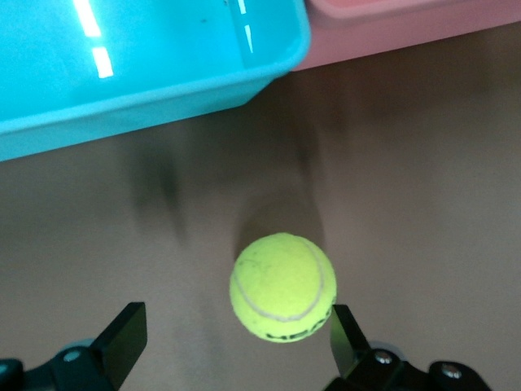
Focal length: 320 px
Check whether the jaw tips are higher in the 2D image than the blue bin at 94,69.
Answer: no
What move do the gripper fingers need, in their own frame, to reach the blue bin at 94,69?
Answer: left by 98 millimetres, up by 137 millimetres, forward by 57 millimetres
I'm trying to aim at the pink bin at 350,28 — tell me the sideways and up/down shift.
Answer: right by 51 millimetres, up by 138 millimetres
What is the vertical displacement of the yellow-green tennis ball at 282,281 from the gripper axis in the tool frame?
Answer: up by 13 millimetres
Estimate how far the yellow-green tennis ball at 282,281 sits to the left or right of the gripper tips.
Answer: right by 22 millimetres
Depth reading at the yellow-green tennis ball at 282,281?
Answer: 171 millimetres
